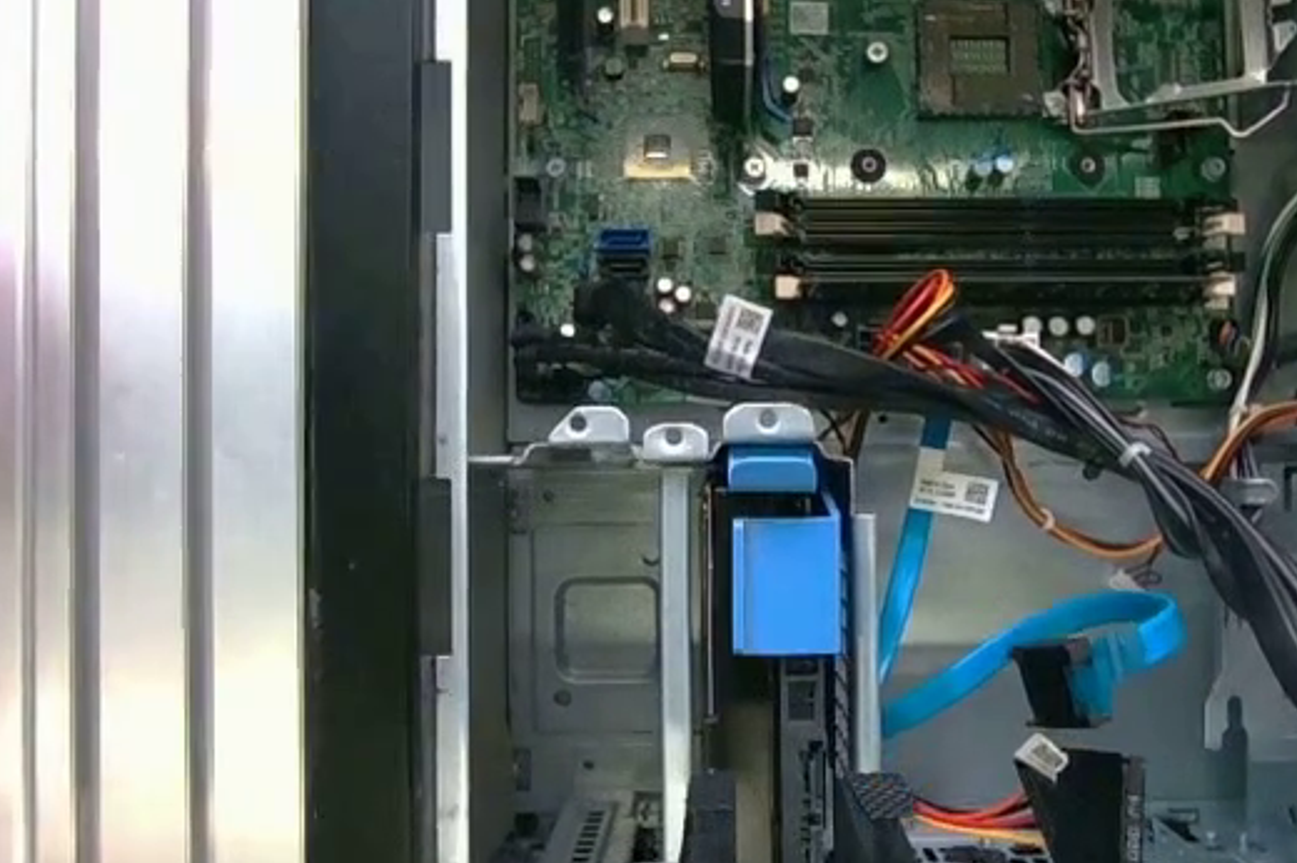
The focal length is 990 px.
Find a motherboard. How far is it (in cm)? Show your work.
Location: (796, 53)
Opposite edges: (512, 115), (1200, 115)
Span in the image = 1200 − 512 = 688 px
Physical span ≈ 22.9 cm
Depth = focal length × physical span / span in the image = 990 × 22.9 / 688 = 33.0 cm
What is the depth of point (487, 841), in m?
0.286
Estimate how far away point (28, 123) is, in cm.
34.9
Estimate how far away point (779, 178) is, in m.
0.336
